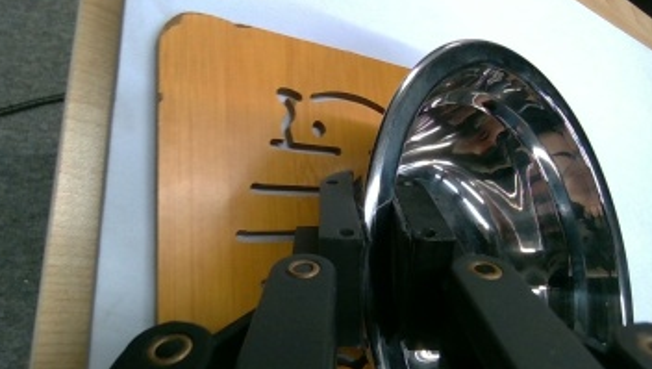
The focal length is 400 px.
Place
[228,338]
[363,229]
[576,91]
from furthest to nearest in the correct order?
[576,91], [363,229], [228,338]

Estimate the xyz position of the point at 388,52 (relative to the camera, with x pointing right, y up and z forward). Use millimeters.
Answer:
(29, 61, 185)

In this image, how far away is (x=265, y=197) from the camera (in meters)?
0.13

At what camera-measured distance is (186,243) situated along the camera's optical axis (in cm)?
11.6

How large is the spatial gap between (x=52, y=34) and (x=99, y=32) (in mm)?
756

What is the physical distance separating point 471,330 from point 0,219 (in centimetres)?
79.0

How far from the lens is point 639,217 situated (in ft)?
0.95

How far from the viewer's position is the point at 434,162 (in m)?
0.17

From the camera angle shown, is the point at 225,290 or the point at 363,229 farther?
the point at 225,290

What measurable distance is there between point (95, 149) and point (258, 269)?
0.06 m

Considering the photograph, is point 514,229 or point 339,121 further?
point 514,229

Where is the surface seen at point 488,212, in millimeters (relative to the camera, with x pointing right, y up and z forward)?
(71, -12, 175)

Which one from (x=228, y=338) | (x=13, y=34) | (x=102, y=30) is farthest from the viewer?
(x=13, y=34)

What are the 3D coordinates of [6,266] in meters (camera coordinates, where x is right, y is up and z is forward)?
(-0.499, -0.127, 0.633)

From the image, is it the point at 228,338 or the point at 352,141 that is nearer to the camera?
the point at 228,338

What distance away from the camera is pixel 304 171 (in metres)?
0.14

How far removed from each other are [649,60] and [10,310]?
0.89m

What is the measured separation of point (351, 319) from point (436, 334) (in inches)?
0.70

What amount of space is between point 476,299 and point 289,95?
0.10 metres

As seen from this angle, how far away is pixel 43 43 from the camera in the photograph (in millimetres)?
720

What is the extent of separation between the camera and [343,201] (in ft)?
0.31

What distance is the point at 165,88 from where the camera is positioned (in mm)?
122

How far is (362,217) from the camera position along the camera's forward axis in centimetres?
8.9
